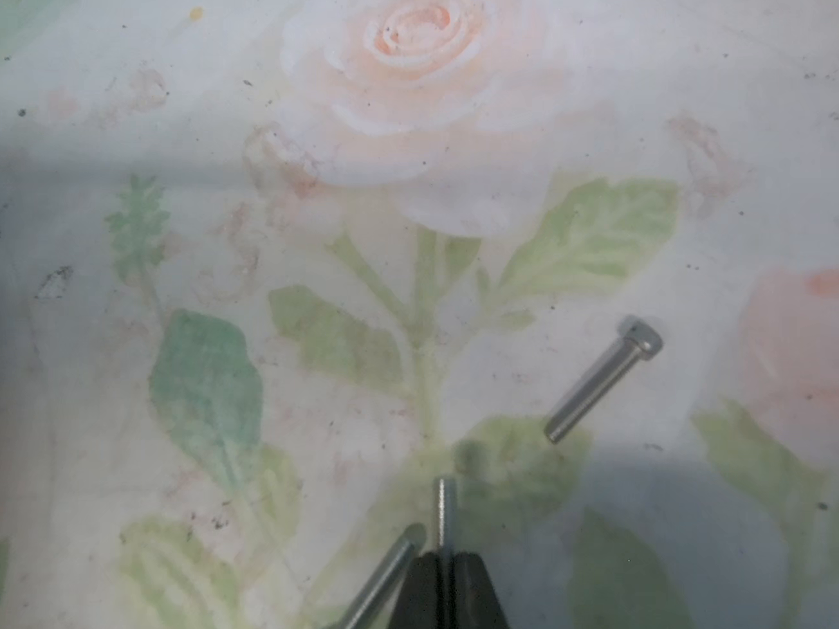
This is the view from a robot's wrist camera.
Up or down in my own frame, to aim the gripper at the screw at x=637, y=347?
up
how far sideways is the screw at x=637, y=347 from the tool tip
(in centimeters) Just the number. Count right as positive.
5.0
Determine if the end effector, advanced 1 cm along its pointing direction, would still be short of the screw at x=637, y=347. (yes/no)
Yes.
